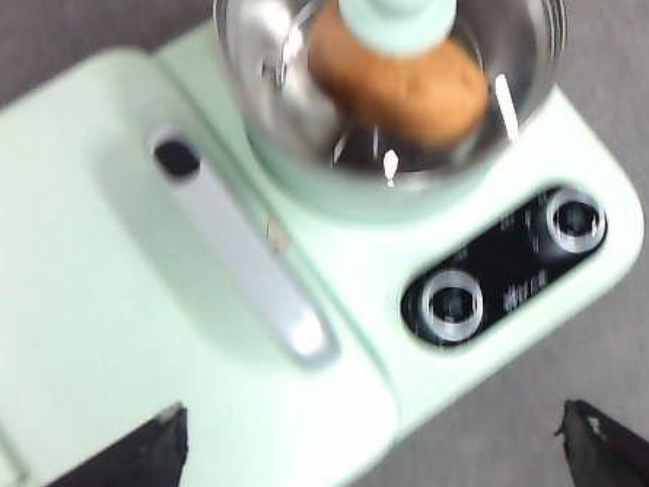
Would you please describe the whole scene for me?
A pale mint-green cooking appliance sits at an angle on a grey surface, seen from above. It has a flat cover with a long handle on one side and a round pot with a brownish food item on the other, next to a black control panel. Dark gripper tips show at the lower corners of the picture.
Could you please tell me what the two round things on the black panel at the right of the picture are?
They are control knobs with silver-coloured rims.
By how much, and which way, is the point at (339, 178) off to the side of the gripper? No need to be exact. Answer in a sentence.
To line the gripper up with the point at (339, 178), it needs to move 2 centimetres to the left.
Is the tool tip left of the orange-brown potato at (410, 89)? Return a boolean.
True
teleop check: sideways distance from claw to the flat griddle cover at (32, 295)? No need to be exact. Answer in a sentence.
I need to move sideways to line up with the flat griddle cover at (32, 295), and the move is 17 centimetres to the left.
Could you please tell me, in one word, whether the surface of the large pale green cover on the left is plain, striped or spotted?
Plain
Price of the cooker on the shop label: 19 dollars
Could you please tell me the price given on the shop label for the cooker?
19 dollars
